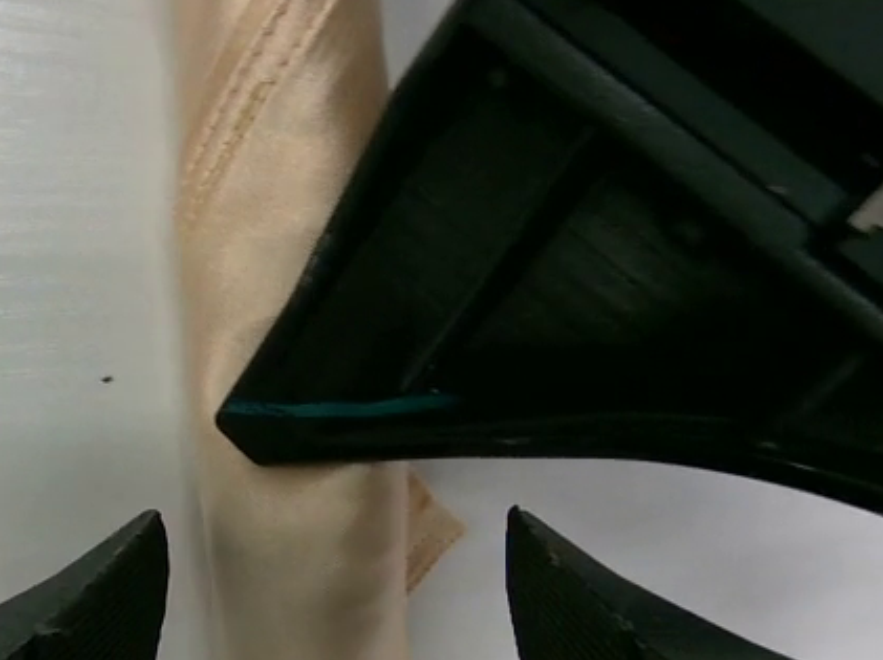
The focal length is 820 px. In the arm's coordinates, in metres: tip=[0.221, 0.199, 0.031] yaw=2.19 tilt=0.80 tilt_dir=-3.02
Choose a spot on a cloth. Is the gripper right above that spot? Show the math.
Cloth: at (319, 550)
Where the gripper would land: (323, 519)
Offset right in the image ≈ 0.000 m
Offset up in the image ≈ -0.006 m
Image right, in the arm's axes = (cos(yaw), sin(yaw)) = (cos(2.19), sin(2.19)) = (-0.580, 0.814)
Image up, in the arm's axes = (-sin(yaw), cos(yaw)) = (-0.814, -0.580)
Move = offset right × image right + offset up × image up = 0.000 × (-0.580, 0.814) + (-0.006) × (-0.814, -0.580) = (0.005, 0.003) m
New position = tip + move = (0.221, 0.199) + (0.005, 0.003) = (0.226, 0.202) m
Length of the move = √(0.005² + 0.003²) = 0.006 m
Lined up (within 0.02 m)? 0.006 < 0.02, so yes
